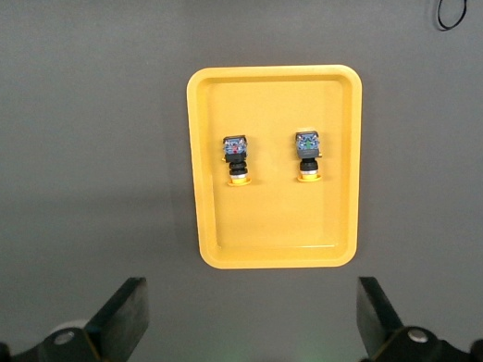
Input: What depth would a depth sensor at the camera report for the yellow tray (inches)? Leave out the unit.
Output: 24.5
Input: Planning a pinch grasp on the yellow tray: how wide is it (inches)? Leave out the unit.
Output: 10.5
